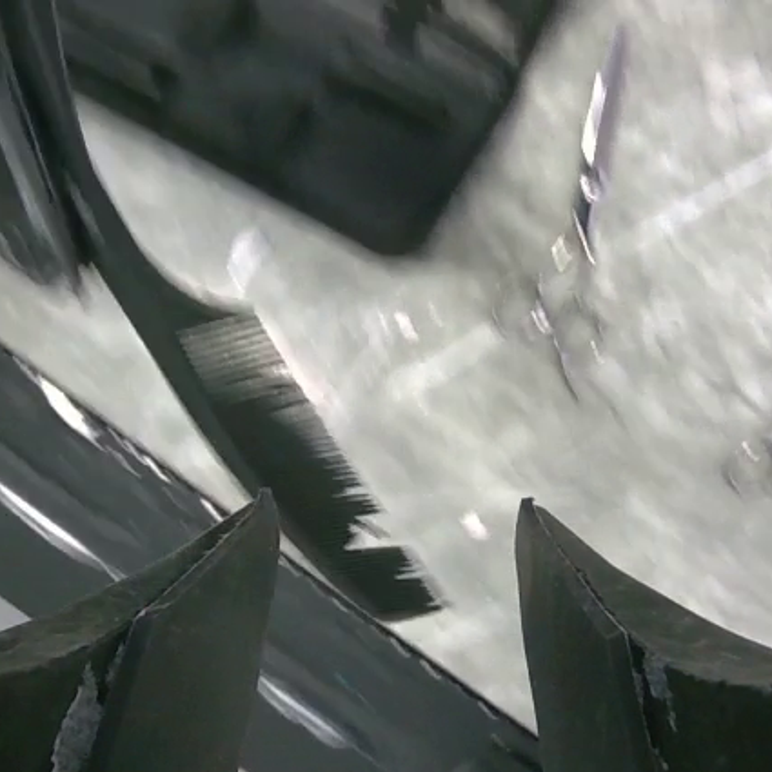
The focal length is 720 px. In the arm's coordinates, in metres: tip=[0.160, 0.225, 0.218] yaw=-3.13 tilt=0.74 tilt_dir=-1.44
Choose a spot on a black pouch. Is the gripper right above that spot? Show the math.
Black pouch: pixel (351, 108)
Where the gripper would land: (459, 408)
Gap right in the picture ≈ -0.048 m
Gap up in the picture ≈ 0.138 m
Picture right, in the arm's axes = (cos(yaw), sin(yaw)) = (cos(-3.13), sin(-3.13)) = (-1.000, -0.012)
Picture up, in the arm's axes = (-sin(yaw), cos(yaw)) = (0.012, -1.000)
Move = gap right * picture right + gap up * picture up = -0.048 * (-1.000, -0.012) + 0.138 * (0.012, -1.000) = (0.050, -0.137) m
Goal = tip + move = (0.160, 0.225) + (0.050, -0.137) = (0.210, 0.088) m
Distance to move = sqrt(0.050^2 + (-0.137)^2) = 0.146 m
Lined up (within 0.02 m)? 0.146 >= 0.02, so no
